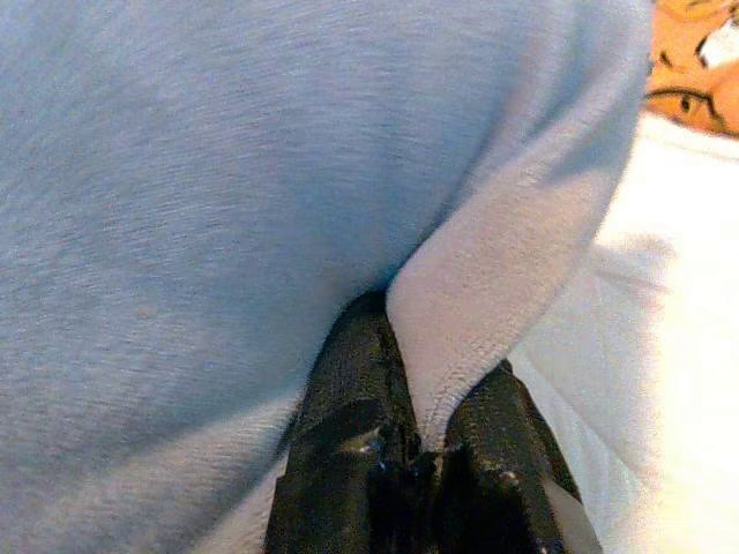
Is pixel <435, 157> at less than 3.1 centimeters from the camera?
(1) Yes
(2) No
(2) No
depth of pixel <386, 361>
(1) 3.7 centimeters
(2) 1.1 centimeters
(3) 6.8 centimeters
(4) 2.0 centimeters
(3) 6.8 centimeters
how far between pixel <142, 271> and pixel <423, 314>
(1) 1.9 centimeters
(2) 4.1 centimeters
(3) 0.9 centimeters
(2) 4.1 centimeters
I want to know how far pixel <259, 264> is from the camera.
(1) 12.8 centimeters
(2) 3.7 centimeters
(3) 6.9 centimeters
(3) 6.9 centimeters
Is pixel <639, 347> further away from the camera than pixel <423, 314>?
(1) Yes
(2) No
(1) Yes
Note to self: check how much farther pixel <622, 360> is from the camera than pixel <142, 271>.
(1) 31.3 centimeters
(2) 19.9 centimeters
(2) 19.9 centimeters
